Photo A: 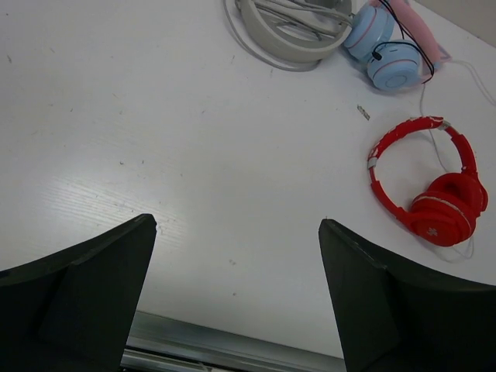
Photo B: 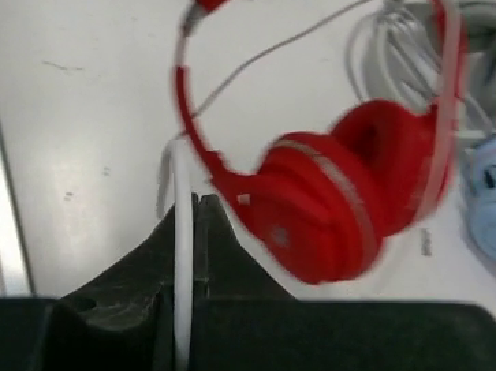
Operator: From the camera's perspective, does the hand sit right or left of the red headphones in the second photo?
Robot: left
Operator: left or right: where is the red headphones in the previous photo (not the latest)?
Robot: right
